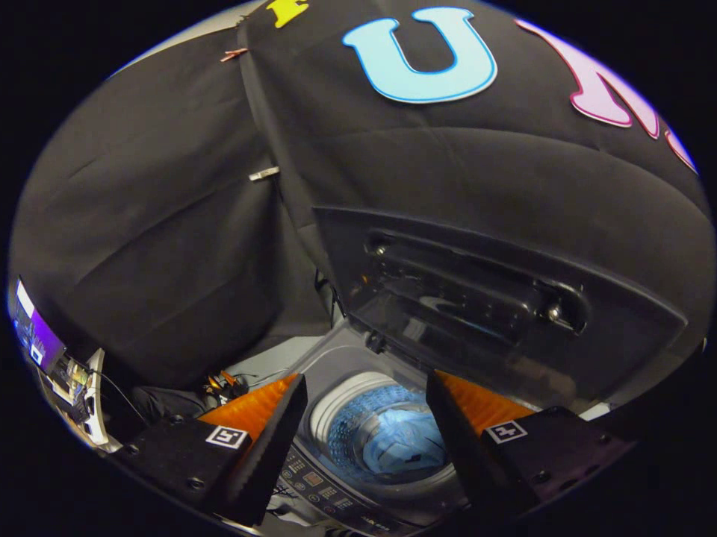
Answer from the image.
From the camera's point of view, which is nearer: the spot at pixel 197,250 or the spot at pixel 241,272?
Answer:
spot at pixel 197,250
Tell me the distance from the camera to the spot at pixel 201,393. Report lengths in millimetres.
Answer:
953
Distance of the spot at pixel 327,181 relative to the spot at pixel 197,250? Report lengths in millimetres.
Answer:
566
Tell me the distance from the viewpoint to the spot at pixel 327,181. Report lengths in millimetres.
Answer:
718
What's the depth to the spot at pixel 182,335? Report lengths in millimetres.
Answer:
840
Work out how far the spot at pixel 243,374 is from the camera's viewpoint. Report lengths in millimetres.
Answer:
1086
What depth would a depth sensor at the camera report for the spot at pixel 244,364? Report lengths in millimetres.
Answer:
1137
